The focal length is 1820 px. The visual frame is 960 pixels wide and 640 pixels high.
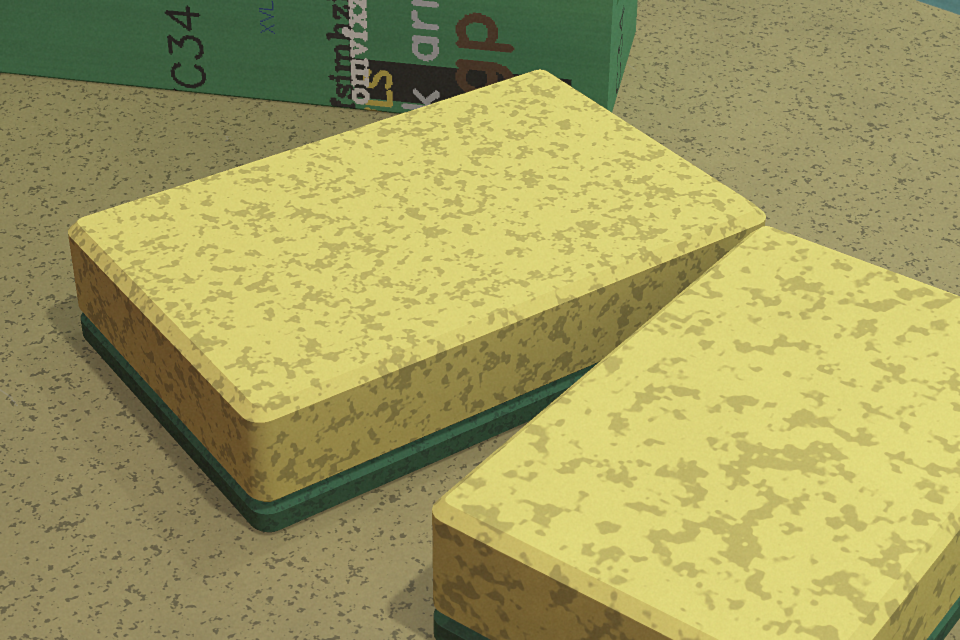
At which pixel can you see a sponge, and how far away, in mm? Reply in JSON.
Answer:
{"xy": [393, 287], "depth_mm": 326}

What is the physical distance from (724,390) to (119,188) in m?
0.167

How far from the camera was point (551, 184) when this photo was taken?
0.356 metres

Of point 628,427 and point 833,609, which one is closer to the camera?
point 833,609

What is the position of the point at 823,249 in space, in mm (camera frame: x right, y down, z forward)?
(63, -13, 333)

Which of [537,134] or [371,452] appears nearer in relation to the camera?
[371,452]

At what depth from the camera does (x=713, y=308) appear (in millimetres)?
317

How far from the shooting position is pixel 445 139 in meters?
0.370

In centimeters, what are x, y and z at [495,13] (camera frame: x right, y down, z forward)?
(0.4, -7.0, 41.3)

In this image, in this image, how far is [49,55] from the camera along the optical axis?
0.444 m

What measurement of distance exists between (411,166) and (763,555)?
128mm

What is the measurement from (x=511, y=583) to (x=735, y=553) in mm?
33

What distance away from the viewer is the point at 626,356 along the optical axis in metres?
0.305

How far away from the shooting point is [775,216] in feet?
1.304

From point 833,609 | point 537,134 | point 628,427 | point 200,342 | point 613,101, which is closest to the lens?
point 833,609

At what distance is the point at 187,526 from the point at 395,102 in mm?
150

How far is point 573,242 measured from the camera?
0.338 meters

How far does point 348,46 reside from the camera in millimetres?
426
